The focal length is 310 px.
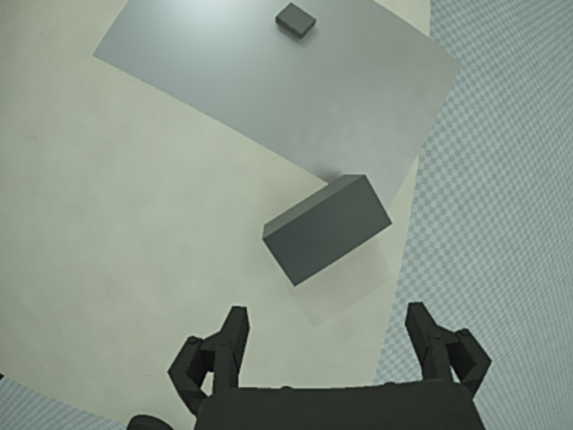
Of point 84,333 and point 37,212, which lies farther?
point 84,333

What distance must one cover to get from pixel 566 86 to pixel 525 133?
594 millimetres

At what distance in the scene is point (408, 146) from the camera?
356 millimetres

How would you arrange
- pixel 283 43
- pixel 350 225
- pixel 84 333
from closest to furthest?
pixel 350 225 < pixel 283 43 < pixel 84 333

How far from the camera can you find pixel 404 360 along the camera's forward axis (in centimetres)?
136.8

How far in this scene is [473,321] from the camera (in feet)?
4.48

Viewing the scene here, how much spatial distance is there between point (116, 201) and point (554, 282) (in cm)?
221.5

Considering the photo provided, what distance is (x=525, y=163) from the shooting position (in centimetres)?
126.6

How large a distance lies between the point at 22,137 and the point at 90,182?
15.5cm

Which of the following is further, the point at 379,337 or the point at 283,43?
the point at 379,337

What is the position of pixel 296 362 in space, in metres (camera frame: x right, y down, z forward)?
(0.011, 0.202, 0.387)

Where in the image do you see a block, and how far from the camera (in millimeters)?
[325, 227], 280 millimeters

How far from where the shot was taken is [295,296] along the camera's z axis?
374 millimetres

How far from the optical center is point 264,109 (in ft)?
1.12

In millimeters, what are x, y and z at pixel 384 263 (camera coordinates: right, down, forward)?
(125, 62, 375)

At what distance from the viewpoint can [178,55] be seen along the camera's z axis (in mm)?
327

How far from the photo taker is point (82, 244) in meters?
0.35

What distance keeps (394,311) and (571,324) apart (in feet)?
5.32
